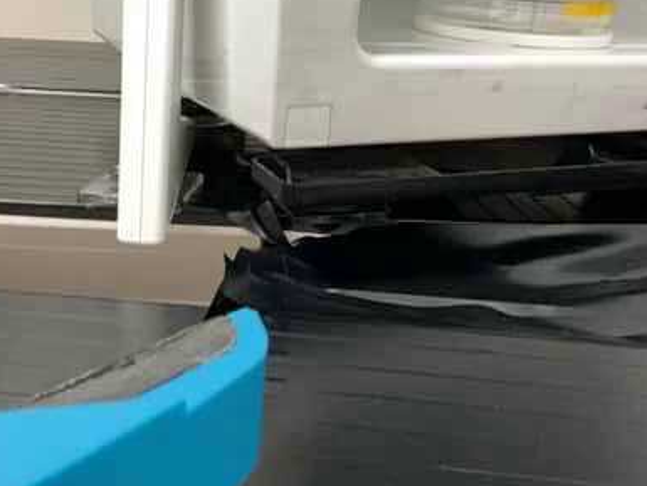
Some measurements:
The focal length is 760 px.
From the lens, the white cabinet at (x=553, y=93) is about 339 mm away.
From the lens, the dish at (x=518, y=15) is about 367 mm away.
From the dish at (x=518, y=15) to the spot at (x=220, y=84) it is 148 mm.
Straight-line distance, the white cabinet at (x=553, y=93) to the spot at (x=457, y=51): 48 mm.
